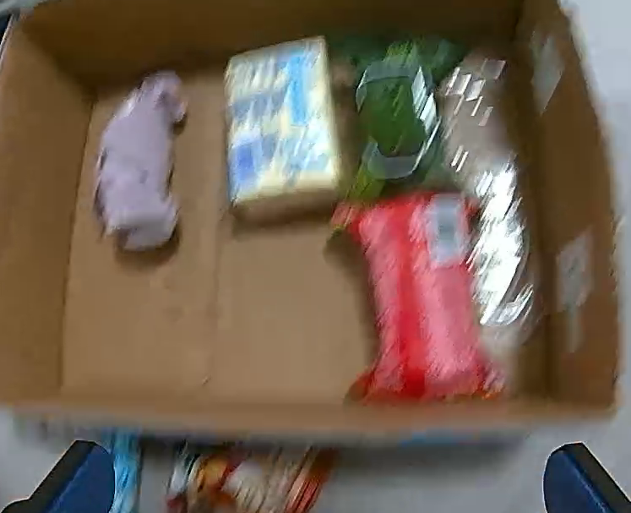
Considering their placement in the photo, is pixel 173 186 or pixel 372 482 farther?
pixel 173 186

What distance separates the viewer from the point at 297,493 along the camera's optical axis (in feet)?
0.80

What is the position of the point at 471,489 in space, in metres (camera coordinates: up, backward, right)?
(-0.119, -0.240, 0.080)

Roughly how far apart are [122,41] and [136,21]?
0.02m

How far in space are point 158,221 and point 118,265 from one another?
2.18 inches

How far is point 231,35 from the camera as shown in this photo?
0.31 meters

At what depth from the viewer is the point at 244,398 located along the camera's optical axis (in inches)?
10.88

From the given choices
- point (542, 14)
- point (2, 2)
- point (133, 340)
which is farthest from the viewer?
point (2, 2)

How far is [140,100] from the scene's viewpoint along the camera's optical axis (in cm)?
29.4

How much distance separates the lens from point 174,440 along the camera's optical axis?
277mm

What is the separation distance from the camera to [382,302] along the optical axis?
0.792ft

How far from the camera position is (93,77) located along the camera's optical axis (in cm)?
34.0

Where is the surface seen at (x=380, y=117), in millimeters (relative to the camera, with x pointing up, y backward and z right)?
(69, -251, 32)

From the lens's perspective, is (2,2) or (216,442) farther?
(2,2)

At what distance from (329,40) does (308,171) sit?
0.09m

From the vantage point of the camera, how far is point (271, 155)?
26.5cm

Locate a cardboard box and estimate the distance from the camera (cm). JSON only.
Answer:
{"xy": [577, 265], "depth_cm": 21.1}

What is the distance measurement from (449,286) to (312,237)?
88 millimetres
